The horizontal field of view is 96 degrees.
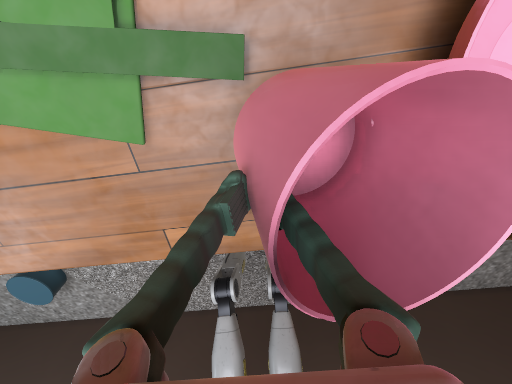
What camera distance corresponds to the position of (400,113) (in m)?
0.189

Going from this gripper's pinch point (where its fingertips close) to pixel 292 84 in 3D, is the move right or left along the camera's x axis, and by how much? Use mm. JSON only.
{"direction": "right", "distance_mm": 27}

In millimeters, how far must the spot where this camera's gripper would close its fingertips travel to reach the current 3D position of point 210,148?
208

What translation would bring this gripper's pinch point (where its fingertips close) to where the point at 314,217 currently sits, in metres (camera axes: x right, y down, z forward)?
(0.066, 0.031, 0.073)

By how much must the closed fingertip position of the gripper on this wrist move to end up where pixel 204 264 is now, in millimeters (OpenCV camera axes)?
(-24, 41, -58)

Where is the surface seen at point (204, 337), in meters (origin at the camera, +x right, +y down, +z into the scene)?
(-0.348, 0.983, 1.566)

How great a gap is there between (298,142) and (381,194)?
165 mm

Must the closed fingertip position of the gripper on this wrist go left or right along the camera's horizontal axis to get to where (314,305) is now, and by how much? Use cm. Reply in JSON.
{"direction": "right", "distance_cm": 3.8}

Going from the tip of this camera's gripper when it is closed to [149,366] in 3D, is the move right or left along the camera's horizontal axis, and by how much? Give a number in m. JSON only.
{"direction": "left", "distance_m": 0.030}

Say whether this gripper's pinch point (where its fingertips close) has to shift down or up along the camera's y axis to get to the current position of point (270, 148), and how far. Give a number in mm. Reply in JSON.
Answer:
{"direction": "up", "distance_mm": 19}

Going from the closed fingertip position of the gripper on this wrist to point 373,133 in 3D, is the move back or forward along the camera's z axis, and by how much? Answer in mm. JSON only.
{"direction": "forward", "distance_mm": 61}

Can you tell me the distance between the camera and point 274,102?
0.154 m

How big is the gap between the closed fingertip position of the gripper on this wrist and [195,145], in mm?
216

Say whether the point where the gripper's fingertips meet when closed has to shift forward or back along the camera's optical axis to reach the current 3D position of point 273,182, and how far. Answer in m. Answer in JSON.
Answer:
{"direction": "back", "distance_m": 0.072}

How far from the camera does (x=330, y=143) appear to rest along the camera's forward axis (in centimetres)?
27.0

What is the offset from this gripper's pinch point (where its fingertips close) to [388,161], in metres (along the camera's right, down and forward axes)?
(0.130, -0.026, 0.046)

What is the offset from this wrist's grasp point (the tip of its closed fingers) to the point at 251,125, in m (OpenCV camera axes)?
(-0.001, -0.047, -0.002)

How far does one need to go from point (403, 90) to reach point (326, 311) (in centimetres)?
15.7

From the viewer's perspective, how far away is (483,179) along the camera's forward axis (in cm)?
14.6

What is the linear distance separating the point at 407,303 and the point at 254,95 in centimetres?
20.2
